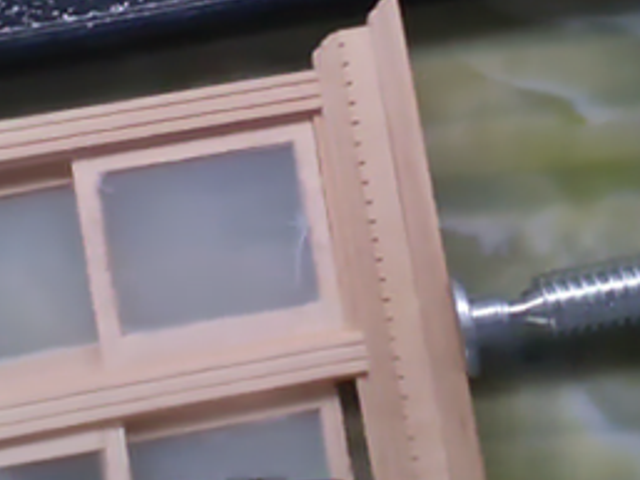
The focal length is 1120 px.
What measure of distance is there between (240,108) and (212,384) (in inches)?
2.54

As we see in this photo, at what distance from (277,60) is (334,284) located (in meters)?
0.058

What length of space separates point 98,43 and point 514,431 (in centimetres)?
13.8

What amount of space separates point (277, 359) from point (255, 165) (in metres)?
0.046

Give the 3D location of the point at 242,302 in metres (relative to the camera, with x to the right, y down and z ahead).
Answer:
(-0.018, 0.015, 0.267)

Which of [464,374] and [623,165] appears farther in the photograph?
[623,165]

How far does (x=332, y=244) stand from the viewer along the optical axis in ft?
0.869

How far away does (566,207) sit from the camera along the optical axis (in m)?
0.278

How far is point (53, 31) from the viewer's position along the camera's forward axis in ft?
0.871

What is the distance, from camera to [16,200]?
266mm

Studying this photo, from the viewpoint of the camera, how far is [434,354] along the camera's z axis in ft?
0.832

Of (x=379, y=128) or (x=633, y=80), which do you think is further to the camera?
(x=633, y=80)

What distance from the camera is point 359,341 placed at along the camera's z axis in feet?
0.858

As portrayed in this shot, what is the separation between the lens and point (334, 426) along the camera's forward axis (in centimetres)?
27.0

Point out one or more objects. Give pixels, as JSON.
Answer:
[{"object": "sliding window", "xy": [113, 322]}]

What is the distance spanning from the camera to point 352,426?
10.72 inches

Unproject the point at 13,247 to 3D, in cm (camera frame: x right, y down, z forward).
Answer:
(-7.3, 0.2, 26.7)
